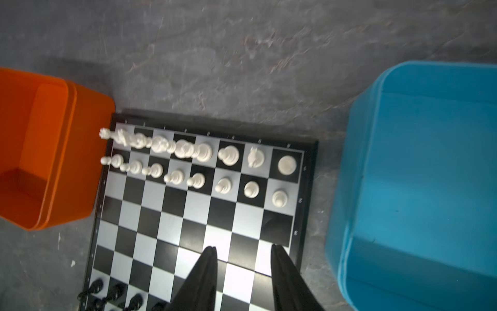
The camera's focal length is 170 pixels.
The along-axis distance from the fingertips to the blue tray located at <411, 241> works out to 5 cm.
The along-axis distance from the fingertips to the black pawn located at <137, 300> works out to 5 cm.
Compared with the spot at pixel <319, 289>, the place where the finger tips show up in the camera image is higher.
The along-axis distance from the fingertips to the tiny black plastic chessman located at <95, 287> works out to 7 cm.
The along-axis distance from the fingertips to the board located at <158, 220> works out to 10 cm.
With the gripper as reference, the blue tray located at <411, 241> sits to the right.
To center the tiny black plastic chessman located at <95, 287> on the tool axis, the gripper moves 19 cm to the left and 16 cm down.
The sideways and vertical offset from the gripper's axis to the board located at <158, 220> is 10 cm to the left and 8 cm down.
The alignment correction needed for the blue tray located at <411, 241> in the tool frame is 16 cm to the right and 6 cm down.
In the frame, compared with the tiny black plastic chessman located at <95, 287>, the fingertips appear higher.
